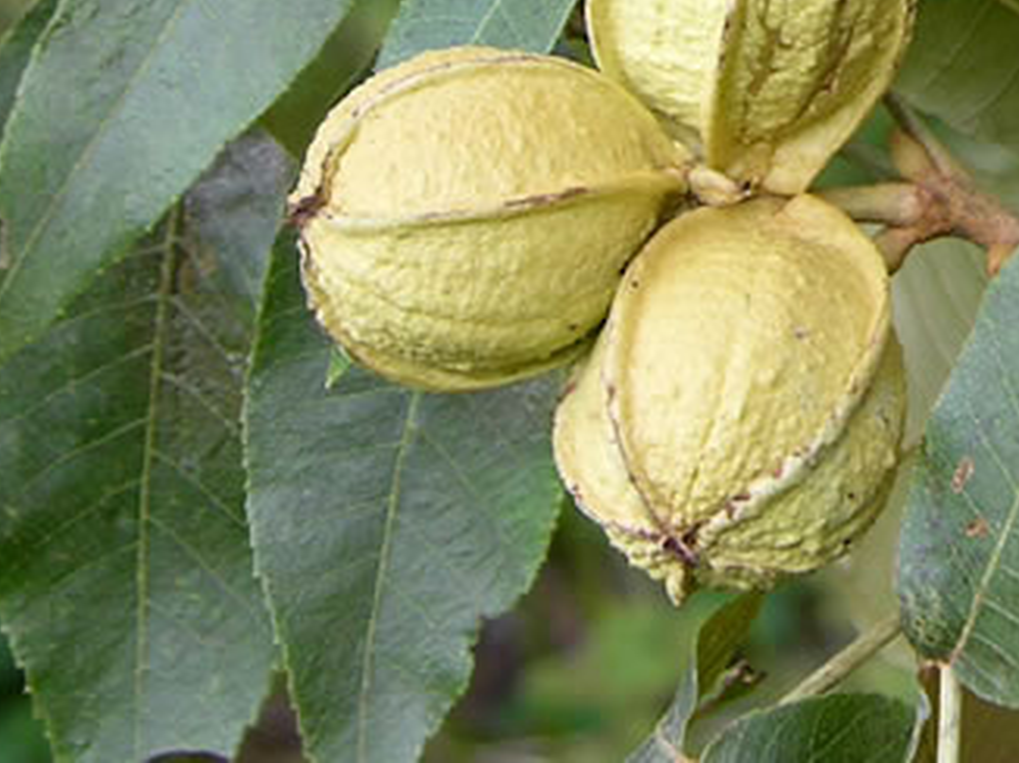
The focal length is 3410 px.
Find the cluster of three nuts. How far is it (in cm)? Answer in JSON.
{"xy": [607, 161], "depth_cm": 35.1}
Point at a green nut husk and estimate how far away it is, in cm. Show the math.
Location: (739, 398)
Endpoints: (667, 589), (814, 198)
Size in pixels = √((814 − 667)² + (589 − 198)²) = 418 px
True size ≈ 4.2 cm
Distance = focal length × true size / size in pixels = 3410 × 4.2 / 418 = 34.3 cm
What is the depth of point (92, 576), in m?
0.425
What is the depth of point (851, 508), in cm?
34.4
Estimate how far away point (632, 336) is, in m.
0.346
